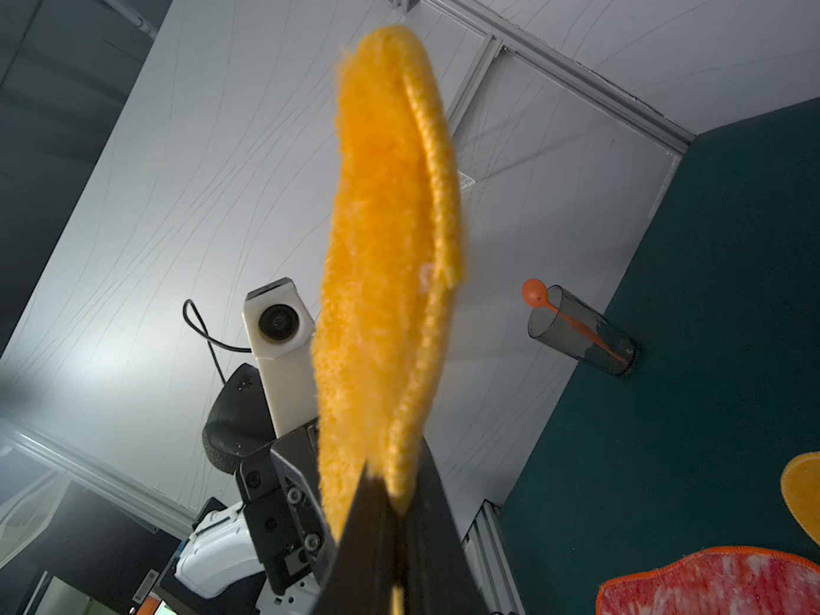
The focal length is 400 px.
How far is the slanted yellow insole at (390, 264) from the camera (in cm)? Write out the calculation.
Real size: about 9.0 cm
Endpoints: (369, 469), (414, 35)
Size in pixels = sqrt((414 - 369)^2 + (469 - 35)^2) = 436 px
Distance = focal length * real size / size in pixels = 400 * 9.0 / 436 = 8.3 cm
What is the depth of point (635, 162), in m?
0.712
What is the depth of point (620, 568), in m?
0.426
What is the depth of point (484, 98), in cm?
71.7
